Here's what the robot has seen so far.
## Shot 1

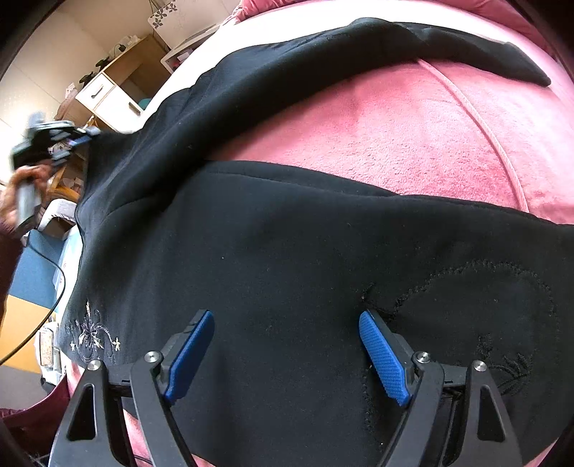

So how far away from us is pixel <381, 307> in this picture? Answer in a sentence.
Relative to the camera, pixel <381, 307> sits at a depth of 10.7 cm.
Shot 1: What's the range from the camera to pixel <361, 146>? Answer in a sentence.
Pixel <361, 146> is at a depth of 13.6 cm.
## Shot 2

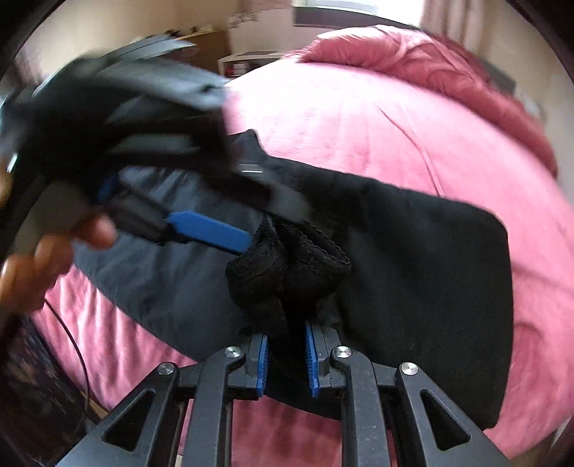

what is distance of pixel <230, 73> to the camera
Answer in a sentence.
Pixel <230, 73> has a depth from the camera of 133.2 cm.
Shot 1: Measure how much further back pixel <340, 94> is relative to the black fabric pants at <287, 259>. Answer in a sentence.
The depth of pixel <340, 94> exceeds that of the black fabric pants at <287, 259> by 2.4 cm.
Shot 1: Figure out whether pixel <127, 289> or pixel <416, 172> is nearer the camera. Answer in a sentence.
Of pixel <416, 172> and pixel <127, 289>, the camera is closer to pixel <416, 172>.
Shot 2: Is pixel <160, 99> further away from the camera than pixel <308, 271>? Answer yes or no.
no
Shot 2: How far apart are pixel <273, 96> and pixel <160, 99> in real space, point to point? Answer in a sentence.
The straight-line distance between pixel <273, 96> and pixel <160, 99> is 50.8 cm.
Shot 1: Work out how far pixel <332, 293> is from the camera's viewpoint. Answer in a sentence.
The distance between the lens and pixel <332, 293> is 11.8 cm.
